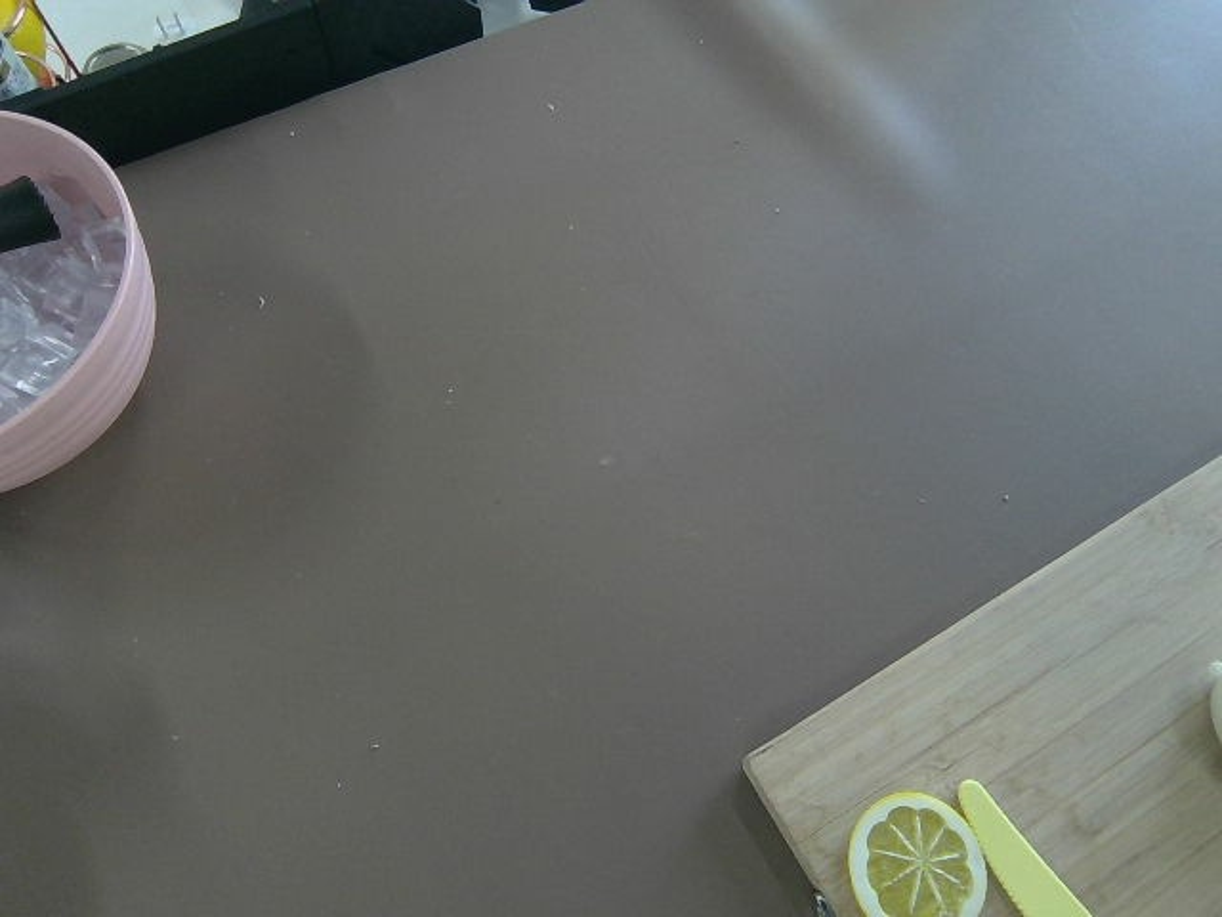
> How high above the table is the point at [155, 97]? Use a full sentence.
Relative to the table, the height of the point at [155, 97] is 3.0 centimetres.
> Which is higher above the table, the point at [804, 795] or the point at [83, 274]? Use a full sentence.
Of the point at [804, 795] and the point at [83, 274], the point at [83, 274] is higher.
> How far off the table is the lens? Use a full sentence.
The lens's height over the table is 42.6 centimetres.
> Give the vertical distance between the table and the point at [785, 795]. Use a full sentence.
The point at [785, 795] is 1.7 centimetres above the table.
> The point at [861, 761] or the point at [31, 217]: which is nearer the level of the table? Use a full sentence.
The one that's lower is the point at [861, 761].
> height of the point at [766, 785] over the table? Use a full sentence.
The point at [766, 785] is 1.7 centimetres above the table.
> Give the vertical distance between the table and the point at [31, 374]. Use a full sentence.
Measured up from the table, the point at [31, 374] is at 7.6 centimetres.
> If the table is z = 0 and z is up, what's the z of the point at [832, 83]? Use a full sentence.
Relative to the table, the height of the point at [832, 83] is 0.0 centimetres.
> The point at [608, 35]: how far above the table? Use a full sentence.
The point at [608, 35] is 0.0 centimetres above the table.
